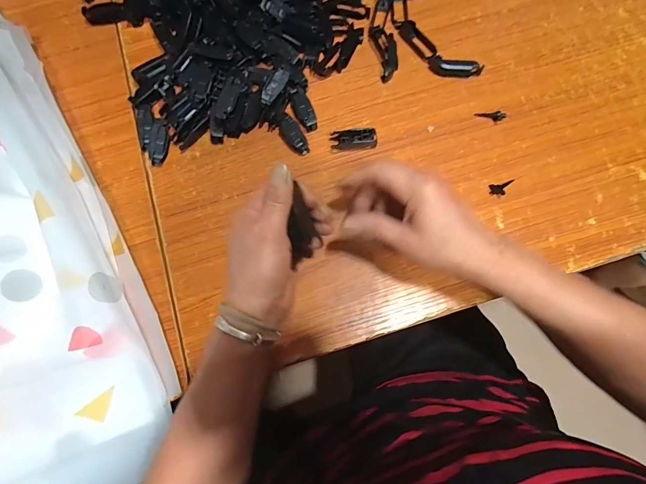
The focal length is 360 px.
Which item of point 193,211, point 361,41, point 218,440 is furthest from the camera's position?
point 361,41

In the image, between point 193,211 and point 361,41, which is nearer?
point 193,211

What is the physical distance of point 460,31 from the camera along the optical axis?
0.42 metres

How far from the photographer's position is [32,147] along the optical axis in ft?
1.21

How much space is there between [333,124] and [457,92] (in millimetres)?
143

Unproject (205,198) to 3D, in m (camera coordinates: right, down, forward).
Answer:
(-0.124, -0.046, 0.389)

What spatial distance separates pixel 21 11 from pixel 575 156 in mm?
666

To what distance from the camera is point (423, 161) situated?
15.25 inches

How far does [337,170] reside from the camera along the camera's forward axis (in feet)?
1.27

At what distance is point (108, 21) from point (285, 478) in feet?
1.83

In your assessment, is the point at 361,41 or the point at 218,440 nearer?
the point at 218,440

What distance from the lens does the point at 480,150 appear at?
38.8cm

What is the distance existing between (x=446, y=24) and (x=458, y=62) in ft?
0.21

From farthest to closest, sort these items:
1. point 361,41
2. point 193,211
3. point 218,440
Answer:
1. point 361,41
2. point 193,211
3. point 218,440

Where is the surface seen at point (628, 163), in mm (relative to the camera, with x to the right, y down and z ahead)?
(317, -81, 374)

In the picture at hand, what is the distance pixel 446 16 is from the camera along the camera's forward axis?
42.9 centimetres

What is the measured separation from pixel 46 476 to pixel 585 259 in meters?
0.54

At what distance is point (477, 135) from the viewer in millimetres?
393

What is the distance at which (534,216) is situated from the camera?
1.199 feet

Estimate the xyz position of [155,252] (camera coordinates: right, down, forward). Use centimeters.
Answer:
(-17.1, 1.1, 37.5)

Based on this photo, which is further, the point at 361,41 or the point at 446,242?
the point at 361,41

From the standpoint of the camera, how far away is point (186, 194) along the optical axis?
0.39 metres

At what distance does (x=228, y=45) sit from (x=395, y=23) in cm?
19.5
